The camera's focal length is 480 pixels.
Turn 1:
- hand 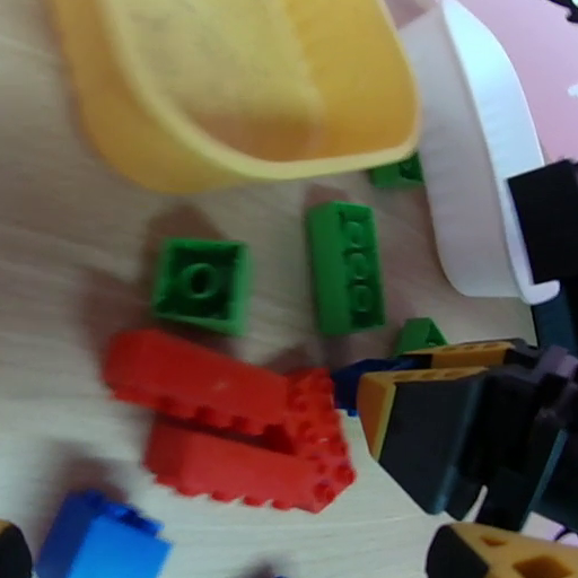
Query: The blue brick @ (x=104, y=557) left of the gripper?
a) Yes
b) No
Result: a
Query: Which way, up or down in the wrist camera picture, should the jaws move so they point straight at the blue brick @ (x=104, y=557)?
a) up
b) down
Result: b
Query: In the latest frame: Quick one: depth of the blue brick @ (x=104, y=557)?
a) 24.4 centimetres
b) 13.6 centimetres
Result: b
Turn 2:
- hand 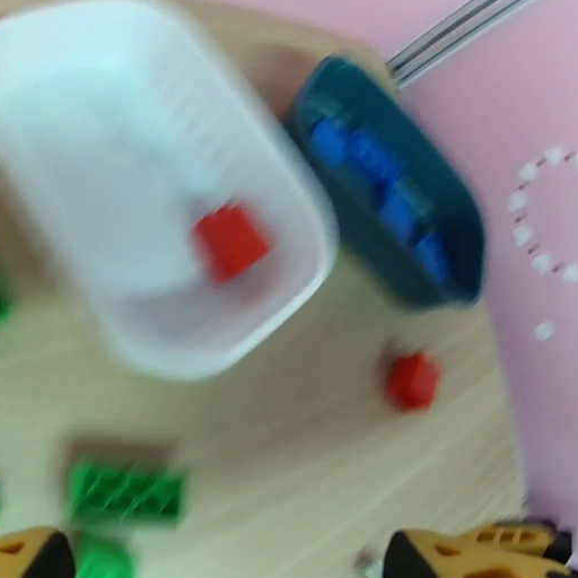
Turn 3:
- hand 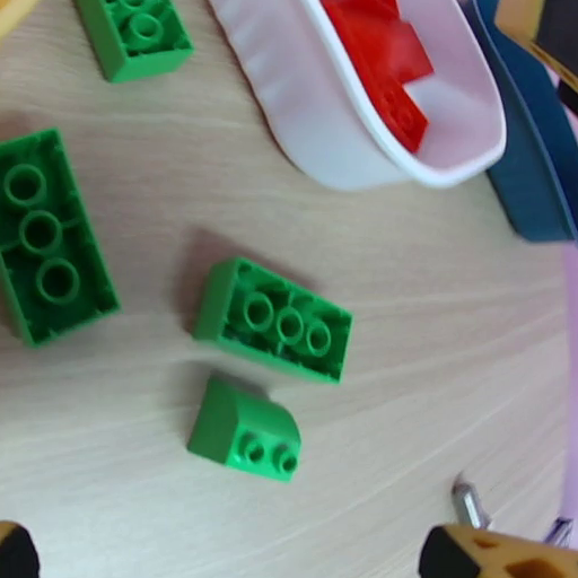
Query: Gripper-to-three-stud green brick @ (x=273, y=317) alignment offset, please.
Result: right by 1.7 centimetres, up by 0.3 centimetres
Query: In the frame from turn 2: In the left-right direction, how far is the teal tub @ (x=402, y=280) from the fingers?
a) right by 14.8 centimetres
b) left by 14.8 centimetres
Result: a
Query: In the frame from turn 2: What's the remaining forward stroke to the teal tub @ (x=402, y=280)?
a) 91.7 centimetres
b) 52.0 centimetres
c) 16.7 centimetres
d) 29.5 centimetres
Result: d
